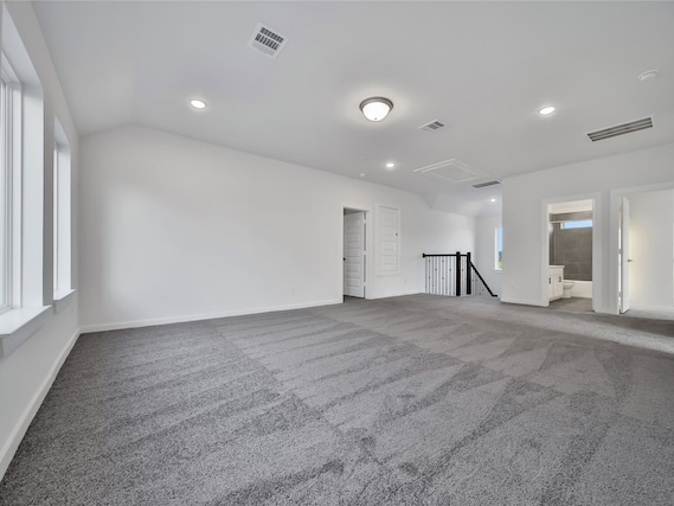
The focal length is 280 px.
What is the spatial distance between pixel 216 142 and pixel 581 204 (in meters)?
8.44

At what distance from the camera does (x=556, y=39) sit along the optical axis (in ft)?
7.27

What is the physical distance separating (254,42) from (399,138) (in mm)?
2392

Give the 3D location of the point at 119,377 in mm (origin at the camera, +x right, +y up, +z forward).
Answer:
(-1729, -990, 2260)

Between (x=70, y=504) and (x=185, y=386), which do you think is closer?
(x=70, y=504)

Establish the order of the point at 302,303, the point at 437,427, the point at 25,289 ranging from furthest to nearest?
1. the point at 302,303
2. the point at 25,289
3. the point at 437,427

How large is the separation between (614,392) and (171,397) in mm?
3084

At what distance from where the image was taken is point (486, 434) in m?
1.50

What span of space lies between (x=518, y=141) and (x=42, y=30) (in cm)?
520

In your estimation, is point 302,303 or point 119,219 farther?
point 302,303

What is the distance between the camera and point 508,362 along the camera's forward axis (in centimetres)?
252

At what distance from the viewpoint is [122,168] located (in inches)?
147

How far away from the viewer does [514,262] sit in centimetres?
573

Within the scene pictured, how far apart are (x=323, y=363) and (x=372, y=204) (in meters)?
4.61

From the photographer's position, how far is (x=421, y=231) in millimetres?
7669

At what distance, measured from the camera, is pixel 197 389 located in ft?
6.80

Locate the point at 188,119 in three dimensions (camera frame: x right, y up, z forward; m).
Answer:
(-1.88, 1.71, 3.62)

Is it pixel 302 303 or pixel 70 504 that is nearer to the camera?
pixel 70 504

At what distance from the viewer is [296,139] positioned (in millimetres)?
4161

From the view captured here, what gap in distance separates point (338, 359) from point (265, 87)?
9.19 feet

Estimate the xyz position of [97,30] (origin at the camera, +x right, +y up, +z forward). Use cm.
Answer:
(-177, 164, 211)

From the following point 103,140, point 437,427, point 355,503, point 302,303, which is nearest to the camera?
point 355,503

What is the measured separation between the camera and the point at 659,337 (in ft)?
10.7
